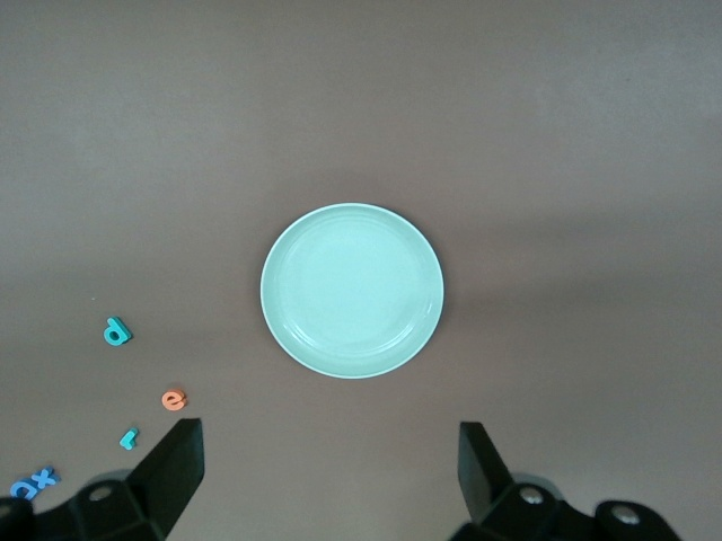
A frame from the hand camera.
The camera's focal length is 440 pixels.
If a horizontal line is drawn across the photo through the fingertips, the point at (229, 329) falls above it.
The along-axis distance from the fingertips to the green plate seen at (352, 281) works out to 33.1cm.
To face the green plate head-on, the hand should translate 0.1cm right and 1.2cm up.
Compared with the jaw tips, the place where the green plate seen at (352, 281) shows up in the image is higher.
